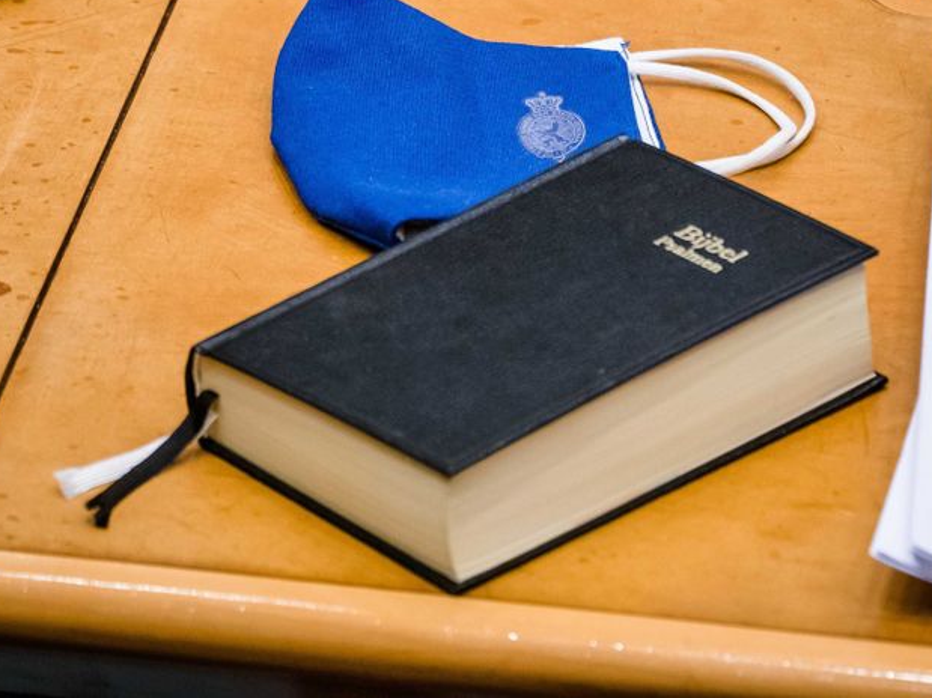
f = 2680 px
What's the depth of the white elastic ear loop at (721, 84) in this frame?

841 mm.

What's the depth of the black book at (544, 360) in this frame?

696 mm.

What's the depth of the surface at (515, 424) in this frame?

677 mm.

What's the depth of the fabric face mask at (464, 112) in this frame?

816 mm.

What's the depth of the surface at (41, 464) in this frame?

724 mm.

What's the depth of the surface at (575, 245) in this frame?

734 mm.

